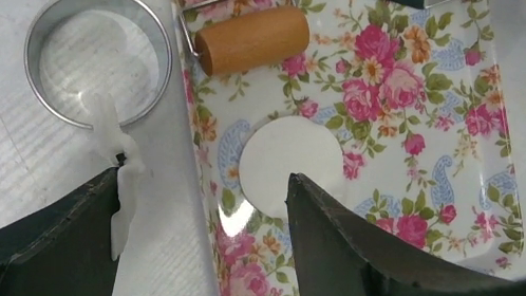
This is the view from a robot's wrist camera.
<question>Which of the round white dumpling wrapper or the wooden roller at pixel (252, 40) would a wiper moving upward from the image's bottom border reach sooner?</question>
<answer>the round white dumpling wrapper</answer>
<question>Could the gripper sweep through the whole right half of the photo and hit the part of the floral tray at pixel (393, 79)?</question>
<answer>yes</answer>
